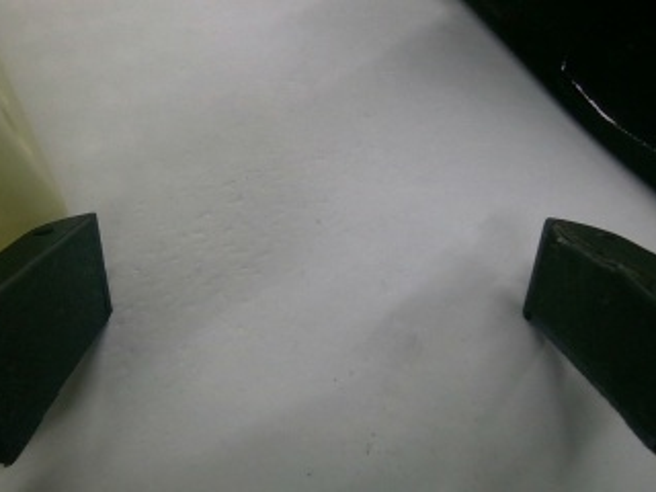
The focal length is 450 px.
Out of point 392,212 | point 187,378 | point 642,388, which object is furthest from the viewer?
point 392,212

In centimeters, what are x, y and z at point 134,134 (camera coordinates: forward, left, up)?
(11.1, 5.0, 2.9)

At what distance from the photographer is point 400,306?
100 mm

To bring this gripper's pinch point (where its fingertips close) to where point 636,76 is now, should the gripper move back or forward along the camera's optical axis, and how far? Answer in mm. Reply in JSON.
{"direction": "forward", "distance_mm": 28}

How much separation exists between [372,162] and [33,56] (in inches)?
3.90

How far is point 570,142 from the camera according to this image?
0.125 meters

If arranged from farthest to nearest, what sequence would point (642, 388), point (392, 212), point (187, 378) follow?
point (392, 212)
point (187, 378)
point (642, 388)

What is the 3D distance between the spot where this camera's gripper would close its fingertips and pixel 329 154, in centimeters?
2.1

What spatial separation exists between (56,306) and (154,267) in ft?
0.099

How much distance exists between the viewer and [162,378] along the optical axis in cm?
8.8

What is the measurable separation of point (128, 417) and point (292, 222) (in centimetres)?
5.4

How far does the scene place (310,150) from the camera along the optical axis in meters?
0.114

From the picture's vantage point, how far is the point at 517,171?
0.119 m

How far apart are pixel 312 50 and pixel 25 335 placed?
0.346ft

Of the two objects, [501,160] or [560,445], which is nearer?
[560,445]

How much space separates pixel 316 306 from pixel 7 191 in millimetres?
64

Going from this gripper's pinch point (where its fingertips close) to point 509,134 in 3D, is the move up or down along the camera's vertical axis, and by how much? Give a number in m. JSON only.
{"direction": "up", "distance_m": 0.025}

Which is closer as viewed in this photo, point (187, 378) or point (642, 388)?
point (642, 388)

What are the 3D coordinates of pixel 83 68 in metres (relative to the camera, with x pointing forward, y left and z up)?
(0.118, 0.068, 0.049)

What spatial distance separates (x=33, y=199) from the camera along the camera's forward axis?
0.265 ft

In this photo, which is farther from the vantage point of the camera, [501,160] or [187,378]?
[501,160]

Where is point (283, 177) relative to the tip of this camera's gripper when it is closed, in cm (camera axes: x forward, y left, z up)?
(0.3, 0.6, 1.3)

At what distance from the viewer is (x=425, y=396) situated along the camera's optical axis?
9.2cm

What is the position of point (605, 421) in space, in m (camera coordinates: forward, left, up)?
(0.095, -0.056, -0.036)

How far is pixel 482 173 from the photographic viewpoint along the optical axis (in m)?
0.117

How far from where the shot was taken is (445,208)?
11.2cm

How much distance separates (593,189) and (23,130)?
13.9 centimetres
